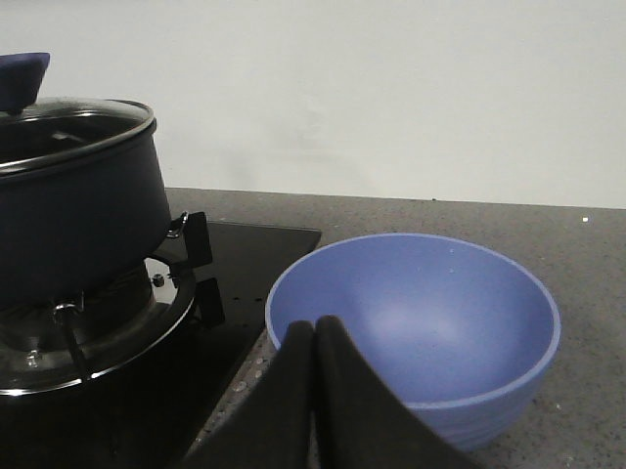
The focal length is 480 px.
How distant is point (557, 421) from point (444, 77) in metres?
0.347

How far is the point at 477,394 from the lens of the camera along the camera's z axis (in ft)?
0.866

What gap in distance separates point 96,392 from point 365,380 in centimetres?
27.7

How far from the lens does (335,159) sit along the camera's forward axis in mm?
568

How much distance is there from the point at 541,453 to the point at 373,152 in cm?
36.8

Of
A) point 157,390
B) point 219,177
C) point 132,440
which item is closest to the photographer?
point 132,440

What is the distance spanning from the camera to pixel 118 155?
294mm

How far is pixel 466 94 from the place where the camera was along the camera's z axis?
1.629ft

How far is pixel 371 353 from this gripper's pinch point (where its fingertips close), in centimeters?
20.1

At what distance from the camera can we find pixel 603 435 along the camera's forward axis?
255 millimetres

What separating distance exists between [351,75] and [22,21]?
0.424 m

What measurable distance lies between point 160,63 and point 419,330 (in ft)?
1.466

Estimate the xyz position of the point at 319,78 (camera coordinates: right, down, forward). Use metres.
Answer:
(0.003, -0.162, 0.532)

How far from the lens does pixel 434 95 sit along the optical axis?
1.659ft

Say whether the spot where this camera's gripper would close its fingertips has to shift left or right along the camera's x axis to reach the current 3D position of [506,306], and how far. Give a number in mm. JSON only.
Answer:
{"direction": "right", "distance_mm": 107}

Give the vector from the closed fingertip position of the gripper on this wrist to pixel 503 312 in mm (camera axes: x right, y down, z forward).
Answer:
(106, 18, 158)

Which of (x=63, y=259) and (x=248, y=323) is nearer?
(x=63, y=259)

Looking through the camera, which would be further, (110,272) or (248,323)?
(248,323)

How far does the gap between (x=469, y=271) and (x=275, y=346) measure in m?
0.136

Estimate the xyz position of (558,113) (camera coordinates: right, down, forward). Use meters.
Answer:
(0.241, -0.110, 0.480)

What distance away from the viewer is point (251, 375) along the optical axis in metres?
0.315

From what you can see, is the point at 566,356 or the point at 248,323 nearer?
the point at 566,356

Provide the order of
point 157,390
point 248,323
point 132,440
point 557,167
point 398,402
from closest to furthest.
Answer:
point 398,402 → point 132,440 → point 157,390 → point 248,323 → point 557,167

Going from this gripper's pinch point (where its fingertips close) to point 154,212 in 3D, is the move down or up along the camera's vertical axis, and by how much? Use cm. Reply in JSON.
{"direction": "up", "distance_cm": 4.0}

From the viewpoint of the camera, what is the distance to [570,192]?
51.1 centimetres

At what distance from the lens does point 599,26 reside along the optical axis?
1.443ft

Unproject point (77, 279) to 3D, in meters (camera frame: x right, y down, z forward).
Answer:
(-0.145, 0.034, 0.293)
